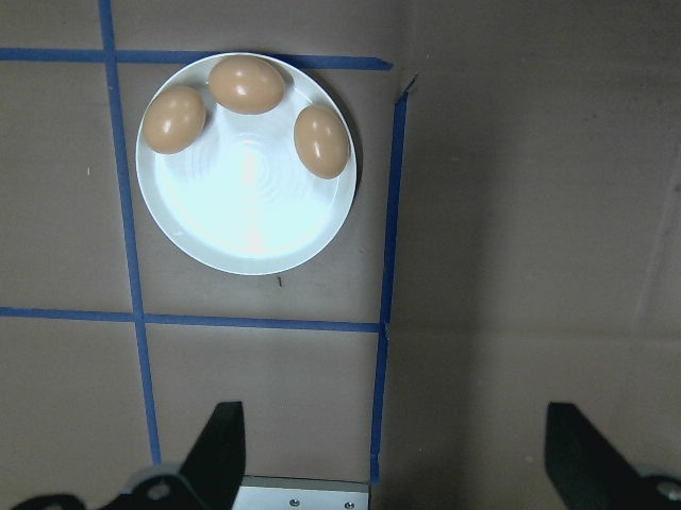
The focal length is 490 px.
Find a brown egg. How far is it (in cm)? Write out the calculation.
Location: (245, 82)
Edge pixels: (209, 85), (284, 85)
Size in pixels = 284 - 209 = 75 px
Actual size ≈ 5.7 cm
Depth = focal length * actual size / size in pixels = 490 * 5.7 / 75 = 37.2 cm
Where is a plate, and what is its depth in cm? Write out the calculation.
Location: (235, 199)
Edge pixels: (136, 164), (355, 164)
Size in pixels = 355 - 136 = 219 px
Actual size ≈ 18.3 cm
Depth = focal length * actual size / size in pixels = 490 * 18.3 / 219 = 40.9 cm
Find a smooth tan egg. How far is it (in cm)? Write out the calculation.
Location: (173, 121)
Edge pixels: (149, 144), (199, 94)
Size in pixels = sqrt((199 - 149)^2 + (144 - 94)^2) = 71 px
Actual size ≈ 5.5 cm
Depth = focal length * actual size / size in pixels = 490 * 5.5 / 71 = 38.0 cm
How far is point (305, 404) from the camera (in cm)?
50.1
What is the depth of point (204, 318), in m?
0.472
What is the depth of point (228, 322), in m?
0.473
